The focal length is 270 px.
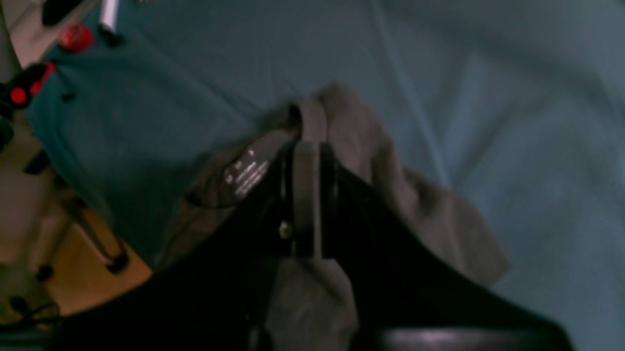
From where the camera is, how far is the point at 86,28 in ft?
1.214

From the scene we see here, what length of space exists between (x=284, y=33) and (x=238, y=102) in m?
0.105

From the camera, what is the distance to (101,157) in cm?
30.7

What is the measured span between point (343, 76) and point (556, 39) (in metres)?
0.212

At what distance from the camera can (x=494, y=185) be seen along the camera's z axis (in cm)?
22.0

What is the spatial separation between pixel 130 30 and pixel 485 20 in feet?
1.458

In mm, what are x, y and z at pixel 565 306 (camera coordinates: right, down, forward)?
(174, 90, 181)

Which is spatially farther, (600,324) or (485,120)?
(485,120)

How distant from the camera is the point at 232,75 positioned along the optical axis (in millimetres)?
314

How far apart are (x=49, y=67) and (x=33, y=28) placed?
0.108 meters

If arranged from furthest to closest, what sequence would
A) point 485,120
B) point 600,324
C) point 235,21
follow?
point 235,21, point 485,120, point 600,324

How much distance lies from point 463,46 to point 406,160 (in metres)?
0.143

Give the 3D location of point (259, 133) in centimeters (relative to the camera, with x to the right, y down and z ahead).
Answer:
(-5.7, -4.5, 28.1)

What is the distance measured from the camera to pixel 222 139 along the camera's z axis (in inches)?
11.27

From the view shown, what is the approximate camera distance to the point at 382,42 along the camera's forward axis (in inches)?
11.64

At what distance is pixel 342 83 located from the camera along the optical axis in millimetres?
285

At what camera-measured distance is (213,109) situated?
0.302 meters

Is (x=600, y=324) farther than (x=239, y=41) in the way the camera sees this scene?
No

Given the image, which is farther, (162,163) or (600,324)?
(162,163)

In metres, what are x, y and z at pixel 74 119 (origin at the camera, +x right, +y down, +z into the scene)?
(-0.300, -0.071, 0.332)

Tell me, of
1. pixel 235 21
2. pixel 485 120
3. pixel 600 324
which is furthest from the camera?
pixel 235 21

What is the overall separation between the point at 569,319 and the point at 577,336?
0.011 metres

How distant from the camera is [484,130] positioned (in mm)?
239
